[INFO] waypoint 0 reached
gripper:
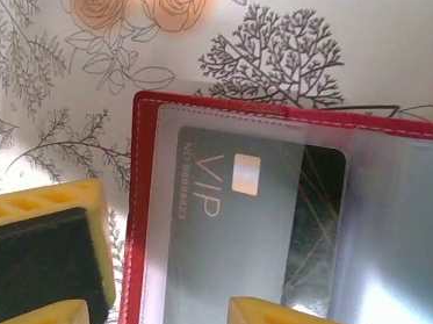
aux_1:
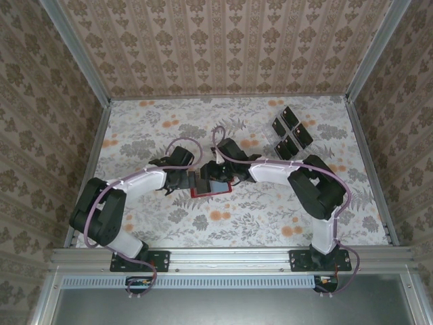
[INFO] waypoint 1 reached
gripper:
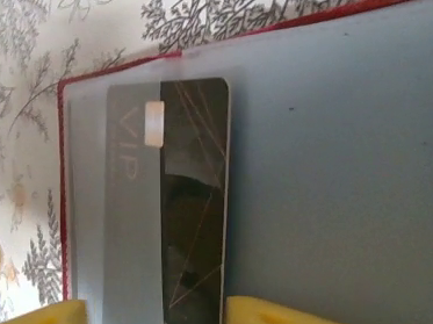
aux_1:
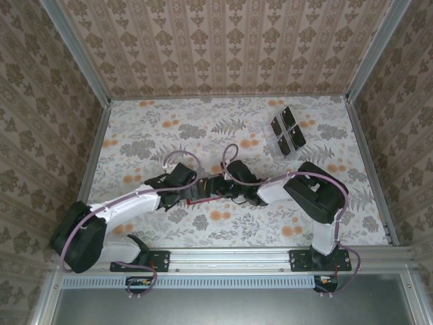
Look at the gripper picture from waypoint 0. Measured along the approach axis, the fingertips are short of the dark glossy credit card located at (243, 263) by 3.6cm.
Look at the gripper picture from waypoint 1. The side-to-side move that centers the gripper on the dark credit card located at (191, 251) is 0.8cm to the right.
